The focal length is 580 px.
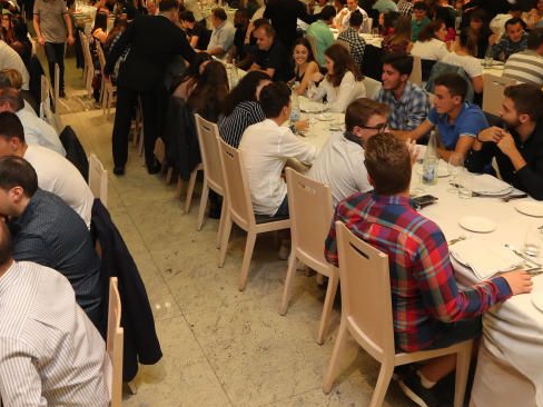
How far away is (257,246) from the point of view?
4284 millimetres

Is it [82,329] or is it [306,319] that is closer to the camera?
[82,329]

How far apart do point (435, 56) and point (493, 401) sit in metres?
4.43

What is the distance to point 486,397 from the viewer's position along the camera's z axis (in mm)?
2608

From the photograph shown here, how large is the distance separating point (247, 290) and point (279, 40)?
12.7 feet

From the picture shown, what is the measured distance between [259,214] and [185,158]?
4.36ft

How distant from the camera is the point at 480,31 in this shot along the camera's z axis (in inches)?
269

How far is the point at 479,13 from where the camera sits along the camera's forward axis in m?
6.76

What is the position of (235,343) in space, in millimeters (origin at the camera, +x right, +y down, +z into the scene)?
(-212, 772, 3261)

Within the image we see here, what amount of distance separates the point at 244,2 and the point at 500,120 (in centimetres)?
883

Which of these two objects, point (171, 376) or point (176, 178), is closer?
point (171, 376)

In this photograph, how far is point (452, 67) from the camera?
5258 millimetres

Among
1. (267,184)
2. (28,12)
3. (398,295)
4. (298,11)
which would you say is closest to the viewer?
(398,295)

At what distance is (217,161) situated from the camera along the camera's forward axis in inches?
158

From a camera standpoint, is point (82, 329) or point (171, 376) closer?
point (82, 329)

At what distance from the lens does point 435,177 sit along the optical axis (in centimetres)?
327

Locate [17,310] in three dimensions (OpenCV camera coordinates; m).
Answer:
(-0.73, 0.31, 1.60)

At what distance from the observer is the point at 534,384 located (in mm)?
2269

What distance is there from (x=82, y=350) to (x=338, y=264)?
1277mm

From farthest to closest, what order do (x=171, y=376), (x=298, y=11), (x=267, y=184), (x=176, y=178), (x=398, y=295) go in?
(x=298, y=11) → (x=176, y=178) → (x=267, y=184) → (x=171, y=376) → (x=398, y=295)

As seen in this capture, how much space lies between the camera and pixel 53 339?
65.3 inches

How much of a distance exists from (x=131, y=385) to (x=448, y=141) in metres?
2.42

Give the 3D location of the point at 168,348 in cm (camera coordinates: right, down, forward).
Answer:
(-58, 80, 320)
